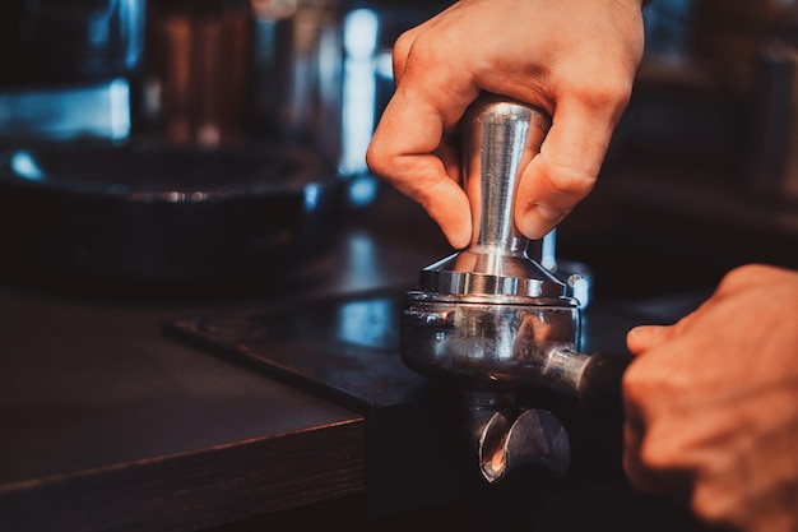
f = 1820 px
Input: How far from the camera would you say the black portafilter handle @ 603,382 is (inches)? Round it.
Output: 26 inches.
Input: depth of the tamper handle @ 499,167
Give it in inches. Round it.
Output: 29 inches.
